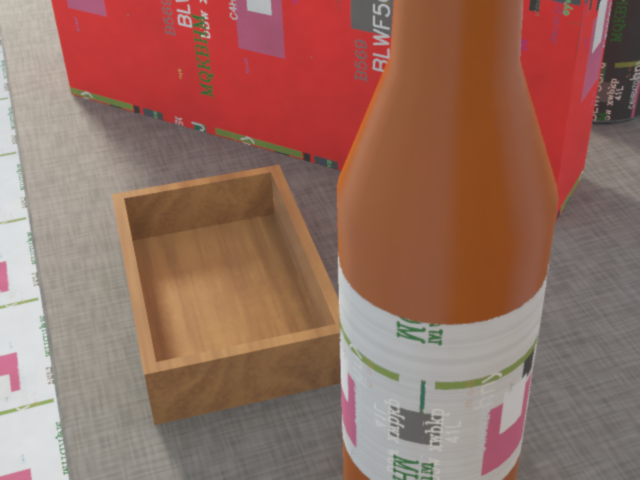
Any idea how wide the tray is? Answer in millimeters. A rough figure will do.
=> 82 mm
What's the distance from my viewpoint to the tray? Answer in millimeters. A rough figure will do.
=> 435 mm
